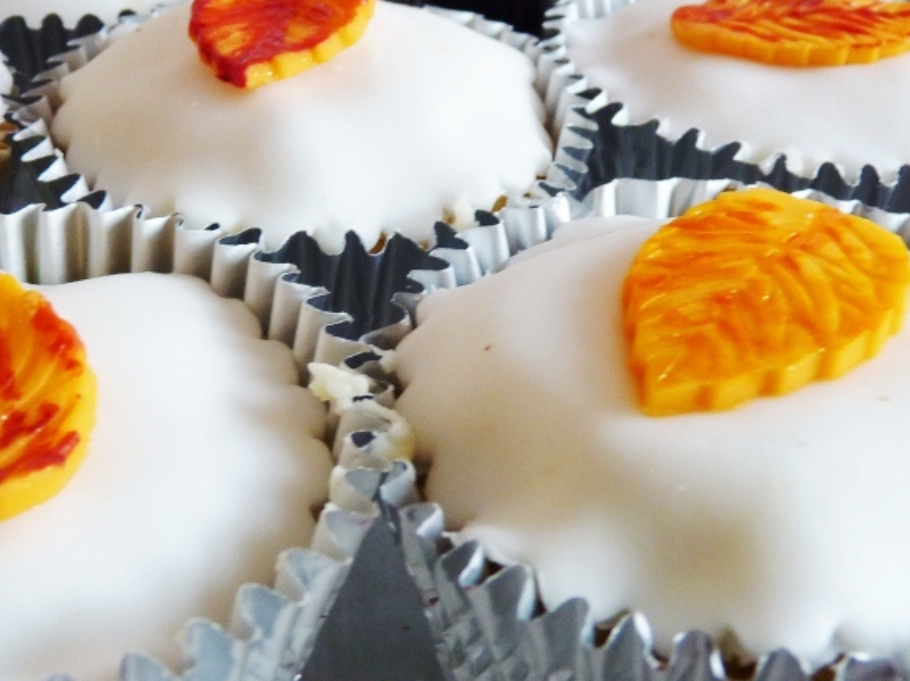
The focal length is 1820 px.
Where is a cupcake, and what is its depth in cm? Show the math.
Position in the image: (307, 108)
Edge pixels: (38, 103), (564, 113)
Span in the image = sqrt((564 - 38)^2 + (113 - 103)^2) = 526 px
Physical span ≈ 6.3 cm
Depth = focal length * physical span / span in the image = 1820 * 6.3 / 526 = 21.8 cm
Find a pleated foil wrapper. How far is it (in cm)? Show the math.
Position in the image: (356, 257)
Edge pixels: (35, 175), (582, 180)
Span in the image = sqrt((582 - 35)^2 + (180 - 175)^2) = 547 px
Physical span ≈ 6.6 cm
Depth = focal length * physical span / span in the image = 1820 * 6.6 / 547 = 22.0 cm
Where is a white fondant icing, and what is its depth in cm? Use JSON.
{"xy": [758, 472], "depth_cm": 16.1}
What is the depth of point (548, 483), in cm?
16.6
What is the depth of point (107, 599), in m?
0.160
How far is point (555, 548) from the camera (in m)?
0.164
